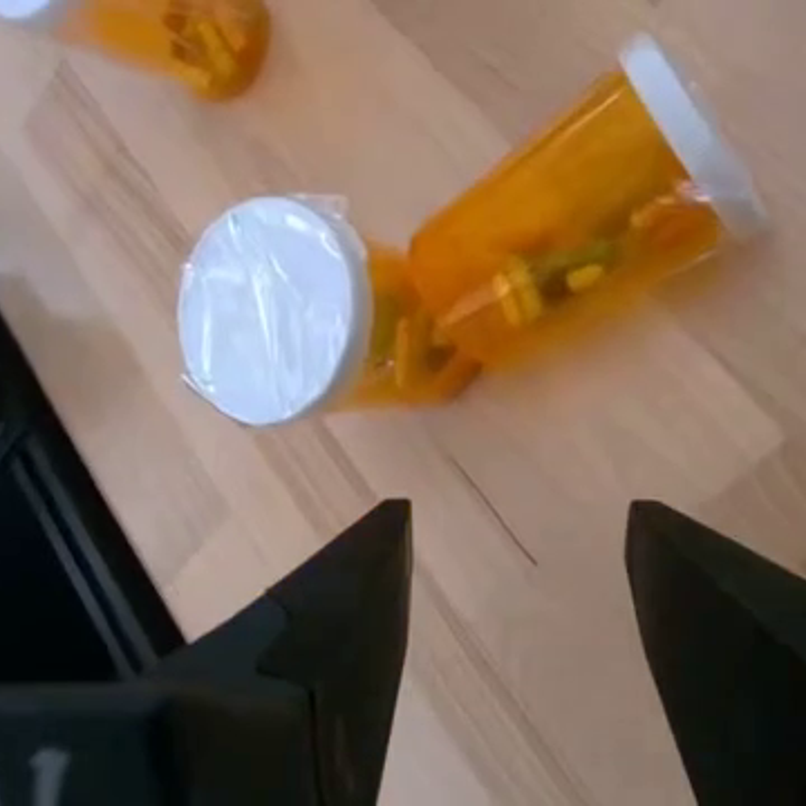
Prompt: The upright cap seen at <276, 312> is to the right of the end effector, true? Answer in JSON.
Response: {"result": false}

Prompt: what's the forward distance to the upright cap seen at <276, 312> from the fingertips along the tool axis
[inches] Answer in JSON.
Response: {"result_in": 1.5}

